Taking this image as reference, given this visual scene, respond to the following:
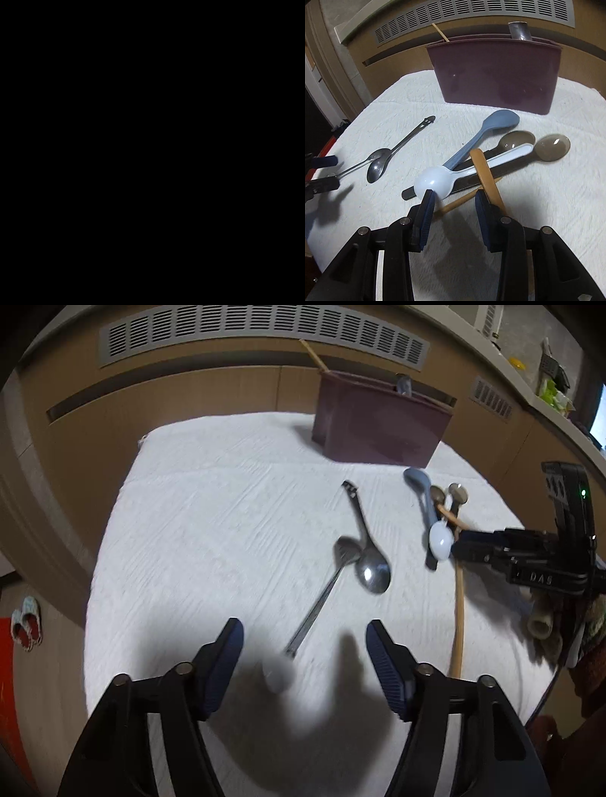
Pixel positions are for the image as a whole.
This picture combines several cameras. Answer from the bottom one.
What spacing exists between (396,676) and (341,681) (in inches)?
2.29

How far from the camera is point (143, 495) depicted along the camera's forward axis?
188 mm

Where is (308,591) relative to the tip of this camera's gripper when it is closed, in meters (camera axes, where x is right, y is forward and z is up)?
(0.003, 0.025, 0.014)

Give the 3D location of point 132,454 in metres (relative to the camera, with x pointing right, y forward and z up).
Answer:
(-0.312, 0.305, 0.193)

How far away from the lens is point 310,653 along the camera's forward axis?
13.0 centimetres

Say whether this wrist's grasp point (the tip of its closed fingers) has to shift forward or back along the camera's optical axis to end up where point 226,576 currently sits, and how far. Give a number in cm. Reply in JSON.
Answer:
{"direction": "forward", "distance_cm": 2.2}

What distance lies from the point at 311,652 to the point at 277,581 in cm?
5.3

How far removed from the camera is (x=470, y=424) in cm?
45.2

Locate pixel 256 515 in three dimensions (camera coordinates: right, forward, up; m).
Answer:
(-0.040, 0.190, 0.038)

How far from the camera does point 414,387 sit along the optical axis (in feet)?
1.18

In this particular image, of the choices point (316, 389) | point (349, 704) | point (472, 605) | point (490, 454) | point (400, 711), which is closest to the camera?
point (400, 711)

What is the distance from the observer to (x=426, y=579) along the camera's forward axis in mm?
177

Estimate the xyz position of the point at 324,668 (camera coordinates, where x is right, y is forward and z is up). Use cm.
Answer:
(1.2, 12.5, -6.3)

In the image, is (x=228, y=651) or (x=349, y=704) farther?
(x=349, y=704)

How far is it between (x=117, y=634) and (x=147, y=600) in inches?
1.29

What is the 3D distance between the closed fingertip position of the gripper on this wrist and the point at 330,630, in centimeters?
2.2

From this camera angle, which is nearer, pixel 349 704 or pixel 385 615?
pixel 349 704

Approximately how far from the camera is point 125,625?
116mm

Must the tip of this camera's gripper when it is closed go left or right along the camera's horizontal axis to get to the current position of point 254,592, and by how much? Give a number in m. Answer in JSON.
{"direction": "left", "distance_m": 0.032}

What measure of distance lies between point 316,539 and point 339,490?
0.08 m

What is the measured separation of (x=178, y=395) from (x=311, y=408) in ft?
0.78

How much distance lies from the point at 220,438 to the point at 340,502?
19.0 cm

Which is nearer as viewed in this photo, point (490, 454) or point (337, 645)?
point (337, 645)

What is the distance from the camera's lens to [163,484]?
0.20 meters

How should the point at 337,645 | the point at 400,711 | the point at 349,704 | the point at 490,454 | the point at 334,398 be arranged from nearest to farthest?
the point at 400,711, the point at 349,704, the point at 337,645, the point at 334,398, the point at 490,454

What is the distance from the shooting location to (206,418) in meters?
0.31

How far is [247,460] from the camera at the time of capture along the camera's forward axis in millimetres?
239
